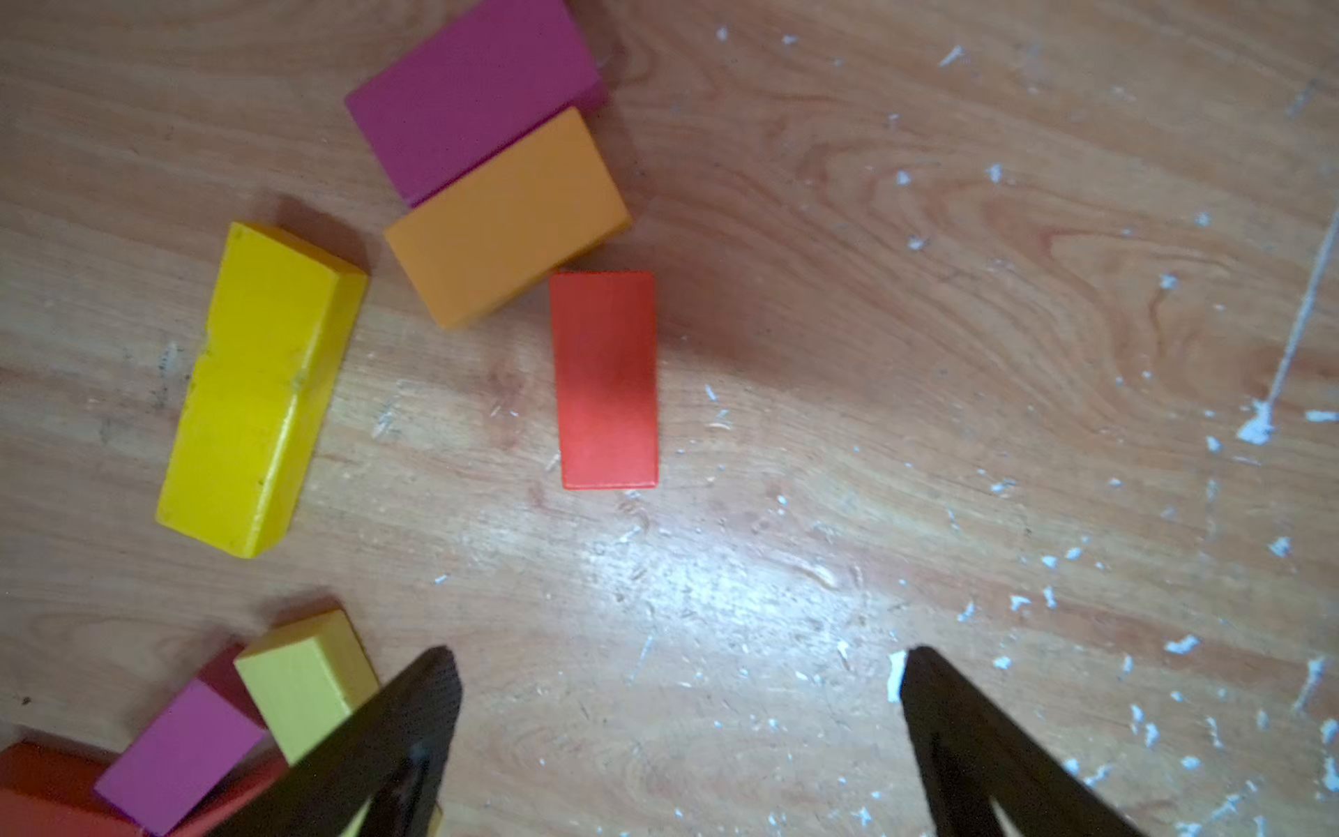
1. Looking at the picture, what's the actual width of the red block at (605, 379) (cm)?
About 2.9 cm
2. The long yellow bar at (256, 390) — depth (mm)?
About 133 mm
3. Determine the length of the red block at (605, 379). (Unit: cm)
About 5.8 cm
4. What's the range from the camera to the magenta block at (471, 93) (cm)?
About 11.8 cm
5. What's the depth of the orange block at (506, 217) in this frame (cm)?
About 12.4 cm
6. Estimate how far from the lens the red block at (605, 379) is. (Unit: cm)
About 13.3 cm
